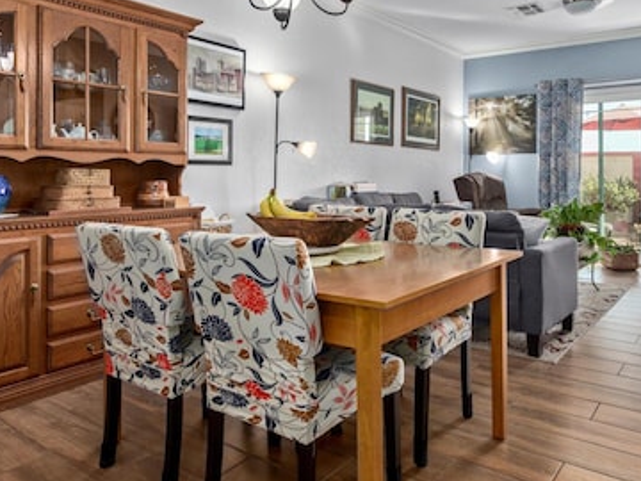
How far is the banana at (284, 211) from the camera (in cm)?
213.3
